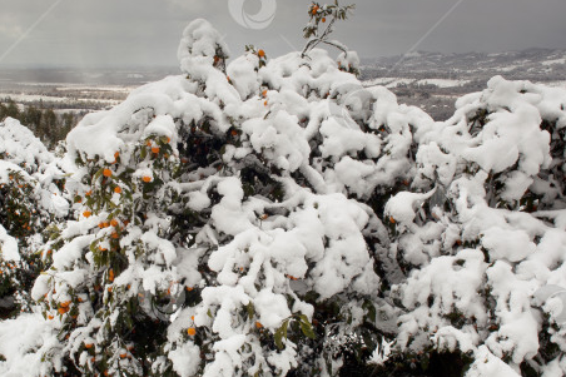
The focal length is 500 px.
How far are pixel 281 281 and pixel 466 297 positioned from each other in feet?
5.23

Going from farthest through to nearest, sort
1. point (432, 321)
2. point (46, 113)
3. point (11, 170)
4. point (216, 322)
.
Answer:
point (46, 113), point (11, 170), point (432, 321), point (216, 322)

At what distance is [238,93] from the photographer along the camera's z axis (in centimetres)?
523

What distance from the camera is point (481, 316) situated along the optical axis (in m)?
4.36

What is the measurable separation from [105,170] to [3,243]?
5.83 m

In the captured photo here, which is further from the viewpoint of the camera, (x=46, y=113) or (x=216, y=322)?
(x=46, y=113)

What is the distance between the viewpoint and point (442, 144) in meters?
5.20

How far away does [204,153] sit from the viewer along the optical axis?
206 inches

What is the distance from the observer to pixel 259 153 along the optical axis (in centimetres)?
486

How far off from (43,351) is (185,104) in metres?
2.70

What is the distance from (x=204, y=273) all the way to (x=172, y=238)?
1.78 feet

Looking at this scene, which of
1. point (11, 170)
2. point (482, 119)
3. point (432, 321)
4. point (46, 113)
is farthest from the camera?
point (46, 113)

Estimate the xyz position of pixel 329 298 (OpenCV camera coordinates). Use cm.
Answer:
(42, 102, 459)

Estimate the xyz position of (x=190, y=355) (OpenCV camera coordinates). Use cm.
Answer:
(-77, 140, 404)

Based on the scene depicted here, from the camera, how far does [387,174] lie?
5430 millimetres

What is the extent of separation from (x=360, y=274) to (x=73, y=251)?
8.69 feet

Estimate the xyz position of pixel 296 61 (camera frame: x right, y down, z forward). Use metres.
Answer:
(0.15, -1.60, 6.52)

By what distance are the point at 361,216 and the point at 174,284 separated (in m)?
1.85

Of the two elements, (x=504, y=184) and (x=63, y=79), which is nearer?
(x=504, y=184)

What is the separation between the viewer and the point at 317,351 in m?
5.85

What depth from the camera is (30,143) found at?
10.4 metres

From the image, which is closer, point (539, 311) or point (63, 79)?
point (539, 311)

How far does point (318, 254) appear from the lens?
172 inches
